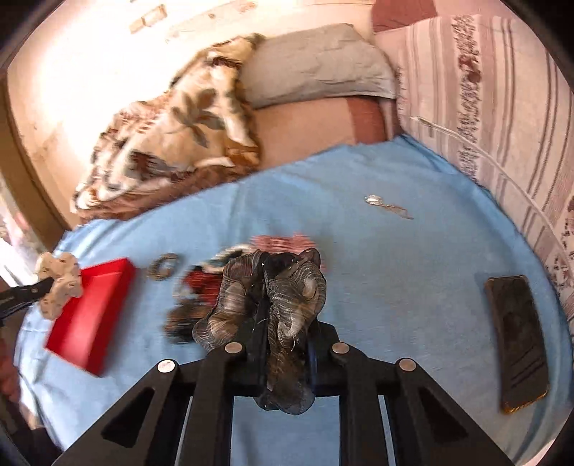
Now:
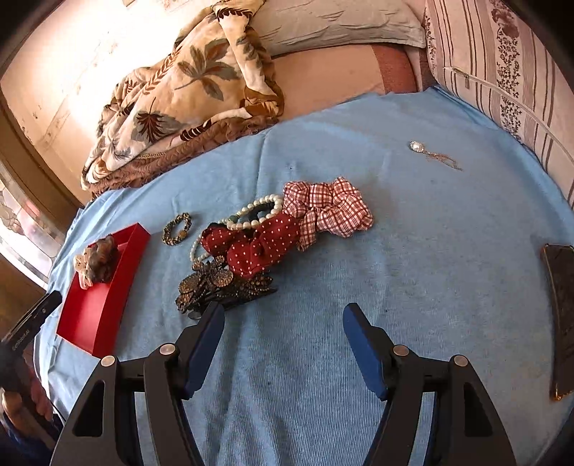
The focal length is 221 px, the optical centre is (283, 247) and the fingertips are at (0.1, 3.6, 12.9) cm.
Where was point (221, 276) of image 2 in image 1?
[199, 310]
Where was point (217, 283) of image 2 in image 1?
[196, 315]
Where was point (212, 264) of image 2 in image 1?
[192, 300]
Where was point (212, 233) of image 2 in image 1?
[192, 274]
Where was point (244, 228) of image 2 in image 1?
[218, 272]
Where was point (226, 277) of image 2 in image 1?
[204, 311]
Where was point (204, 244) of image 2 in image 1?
[185, 282]
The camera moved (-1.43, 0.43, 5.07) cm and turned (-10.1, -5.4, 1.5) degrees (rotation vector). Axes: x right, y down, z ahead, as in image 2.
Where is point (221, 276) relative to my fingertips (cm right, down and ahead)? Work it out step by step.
Same point in image 1: (199, 310)
Lens distortion: small
Without the rotation = (199, 310) rotated by (10.1, 5.4, -1.5) degrees = (226, 270)
Shift in y = 270 - 276 = -6 px, too small to triangulate
Depth ~ 17.9 cm
Right of the camera ~ -5.2 cm
Down from the camera ~ 2.4 cm
Offset = (right, down, depth) - fingertips = (-5.2, 2.4, 17.9) - (0.1, 3.6, 12.9) = (-5.3, -1.2, 5.0) cm
If I closed now, would that point be between the fingertips? no
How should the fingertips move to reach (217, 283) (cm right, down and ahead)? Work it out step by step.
Same point in image 1: (196, 315)
Lens distortion: small
Without the rotation = (196, 315) rotated by (10.1, 5.4, -1.5) degrees = (223, 275)
Shift in y = 275 - 283 = -8 px, too small to triangulate
Depth ~ 17.5 cm
Right of the camera ~ -5.4 cm
Down from the camera ~ 2.9 cm
Offset = (right, down, depth) - fingertips = (-5.4, 2.9, 17.5) - (0.1, 3.6, 12.9) = (-5.5, -0.7, 4.6) cm
If I closed now, would that point be between the fingertips? no
